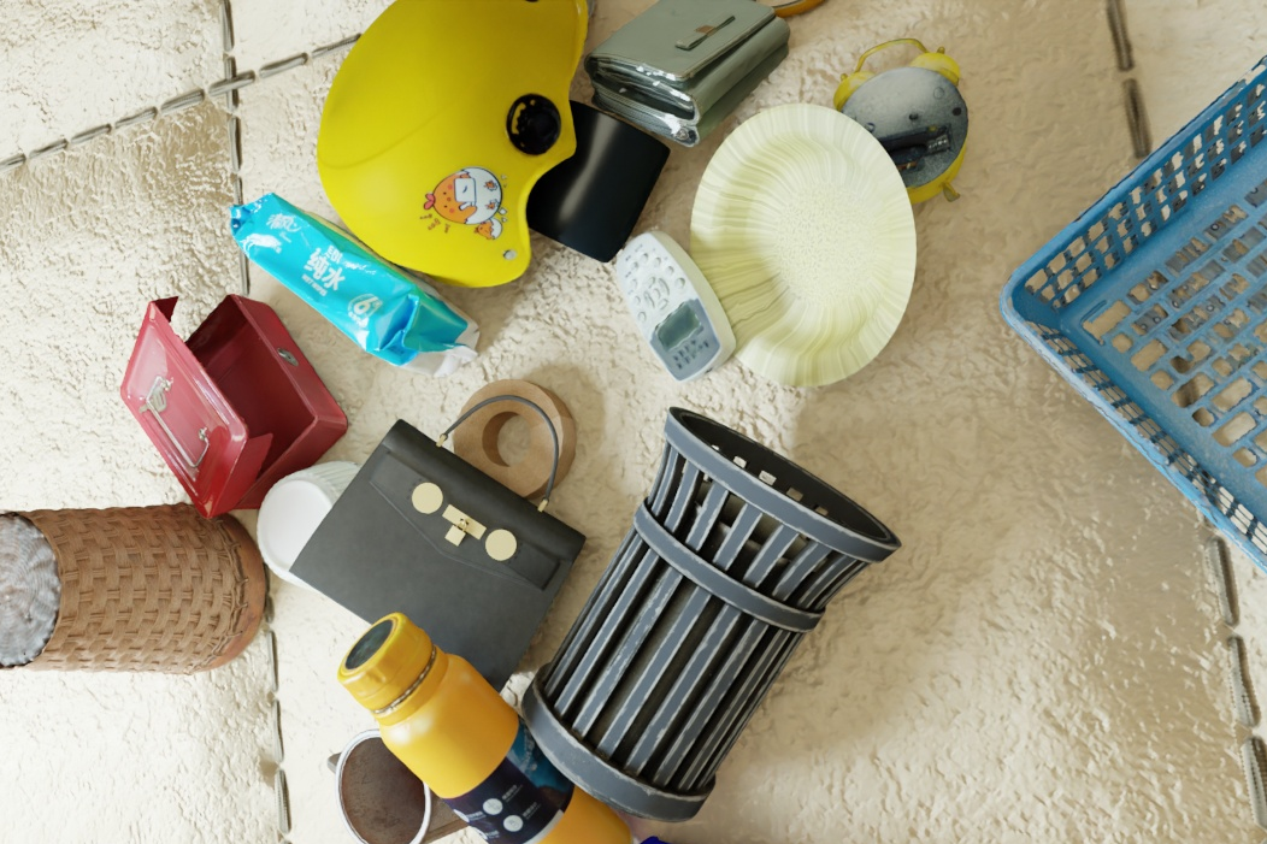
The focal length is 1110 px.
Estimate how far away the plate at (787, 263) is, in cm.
74.3
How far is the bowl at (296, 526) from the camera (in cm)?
90.8
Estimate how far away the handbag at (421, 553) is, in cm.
82.0
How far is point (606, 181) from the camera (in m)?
0.785
